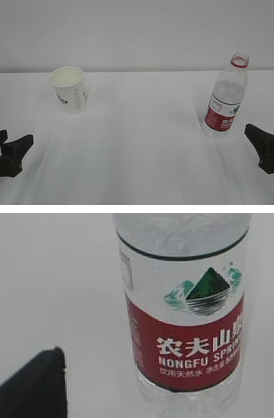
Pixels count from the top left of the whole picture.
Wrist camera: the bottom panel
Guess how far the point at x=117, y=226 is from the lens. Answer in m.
Approx. 0.199 m
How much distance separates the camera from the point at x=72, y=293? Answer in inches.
Approx. 14.4 in
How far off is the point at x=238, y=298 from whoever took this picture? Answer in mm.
Approx. 216 mm
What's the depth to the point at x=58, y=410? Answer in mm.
Approx. 112 mm
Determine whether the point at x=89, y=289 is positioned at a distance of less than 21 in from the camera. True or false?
True
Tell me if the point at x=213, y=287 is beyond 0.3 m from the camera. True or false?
False
